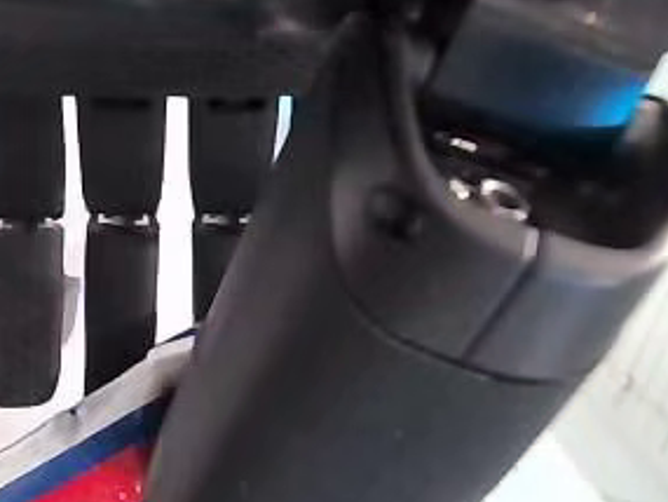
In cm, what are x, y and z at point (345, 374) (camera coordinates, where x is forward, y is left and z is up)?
(5.9, -0.1, -1.0)

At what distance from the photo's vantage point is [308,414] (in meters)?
0.063

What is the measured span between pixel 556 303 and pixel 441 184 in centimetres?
1.3

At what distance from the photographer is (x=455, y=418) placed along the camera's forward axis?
0.062 meters

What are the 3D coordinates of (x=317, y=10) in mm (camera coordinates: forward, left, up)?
(56, 2, 18)

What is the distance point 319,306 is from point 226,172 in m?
0.091

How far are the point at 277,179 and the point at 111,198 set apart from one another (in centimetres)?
9.2

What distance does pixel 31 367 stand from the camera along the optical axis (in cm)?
14.7

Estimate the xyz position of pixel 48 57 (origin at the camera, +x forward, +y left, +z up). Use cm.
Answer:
(6.6, 2.7, 1.9)

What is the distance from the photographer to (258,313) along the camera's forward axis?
64mm

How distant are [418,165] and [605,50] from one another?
1.5cm

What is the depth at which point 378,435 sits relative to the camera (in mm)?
63

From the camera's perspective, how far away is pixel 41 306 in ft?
0.474

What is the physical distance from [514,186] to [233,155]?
3.65 inches

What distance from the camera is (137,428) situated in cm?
11.7

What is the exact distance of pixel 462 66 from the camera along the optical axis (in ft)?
0.175

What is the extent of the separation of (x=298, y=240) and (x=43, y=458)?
0.276ft

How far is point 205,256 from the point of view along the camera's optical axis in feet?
0.486
